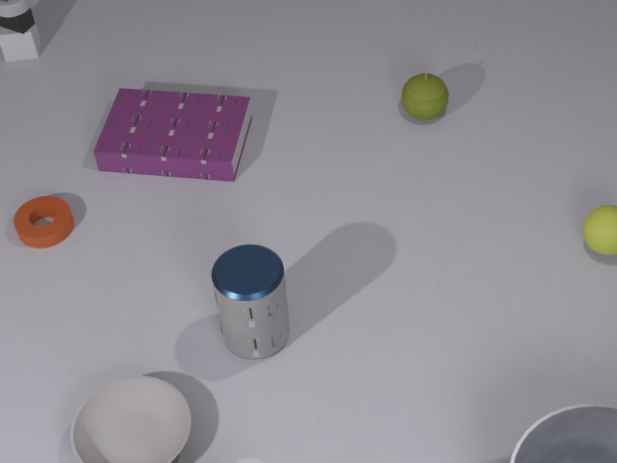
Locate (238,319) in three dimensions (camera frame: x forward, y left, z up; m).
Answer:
(1.061, 0.071, -0.090)

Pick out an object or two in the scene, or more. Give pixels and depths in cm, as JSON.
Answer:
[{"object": "book", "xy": [174, 134], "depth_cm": 130.6}, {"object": "block", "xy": [20, 44], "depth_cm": 145.5}]

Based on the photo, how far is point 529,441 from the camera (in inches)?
37.27

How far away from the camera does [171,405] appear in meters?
1.065

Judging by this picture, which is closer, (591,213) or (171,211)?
(591,213)

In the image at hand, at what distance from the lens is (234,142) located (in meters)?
1.291

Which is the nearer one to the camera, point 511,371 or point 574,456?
point 574,456

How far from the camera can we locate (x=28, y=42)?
4.773 feet

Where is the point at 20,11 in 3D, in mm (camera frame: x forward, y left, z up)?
(1424, 394, 300)

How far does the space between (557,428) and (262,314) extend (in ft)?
1.010

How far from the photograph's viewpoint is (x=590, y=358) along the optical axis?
1096 millimetres

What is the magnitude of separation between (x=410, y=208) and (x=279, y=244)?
0.540 feet

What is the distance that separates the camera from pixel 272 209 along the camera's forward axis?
126.0 cm

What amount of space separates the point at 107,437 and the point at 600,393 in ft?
1.656

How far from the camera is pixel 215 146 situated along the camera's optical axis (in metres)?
1.288

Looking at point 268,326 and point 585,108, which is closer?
point 268,326

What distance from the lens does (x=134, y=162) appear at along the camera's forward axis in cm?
129.6

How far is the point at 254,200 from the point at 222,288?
25.0 centimetres
